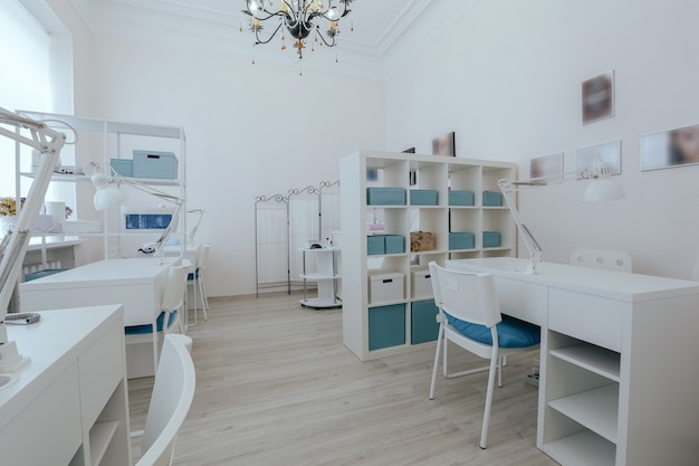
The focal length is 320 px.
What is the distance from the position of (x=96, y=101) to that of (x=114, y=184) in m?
3.45

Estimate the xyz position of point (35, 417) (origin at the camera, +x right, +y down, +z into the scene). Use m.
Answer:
(-0.65, 0.38, 0.67)

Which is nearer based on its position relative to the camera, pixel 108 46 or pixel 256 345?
pixel 256 345

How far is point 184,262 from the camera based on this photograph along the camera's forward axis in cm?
301

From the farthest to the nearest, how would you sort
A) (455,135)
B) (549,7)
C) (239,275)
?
(239,275)
(455,135)
(549,7)

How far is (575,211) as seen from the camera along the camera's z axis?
2.84 metres

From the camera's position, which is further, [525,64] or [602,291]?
[525,64]

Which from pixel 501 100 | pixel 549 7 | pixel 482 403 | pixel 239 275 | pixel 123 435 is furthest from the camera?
pixel 239 275

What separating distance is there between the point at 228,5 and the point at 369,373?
5.08 metres

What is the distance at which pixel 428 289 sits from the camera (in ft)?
10.1

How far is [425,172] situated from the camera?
329 cm

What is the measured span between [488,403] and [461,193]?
1.94 metres

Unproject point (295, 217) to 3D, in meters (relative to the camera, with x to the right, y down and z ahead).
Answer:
(-0.91, -0.26, 5.41)

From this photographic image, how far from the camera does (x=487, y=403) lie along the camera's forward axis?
174 cm

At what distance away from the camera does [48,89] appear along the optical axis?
3785 mm

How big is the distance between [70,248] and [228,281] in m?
2.06

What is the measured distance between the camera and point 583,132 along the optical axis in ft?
9.12

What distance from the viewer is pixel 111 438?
115cm

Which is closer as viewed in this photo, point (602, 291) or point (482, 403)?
point (602, 291)

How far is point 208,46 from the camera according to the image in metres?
5.01

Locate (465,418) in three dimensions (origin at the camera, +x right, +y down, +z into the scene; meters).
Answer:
(0.71, 1.14, 1.98)

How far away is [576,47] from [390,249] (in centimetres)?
239

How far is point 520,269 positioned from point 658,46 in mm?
1893
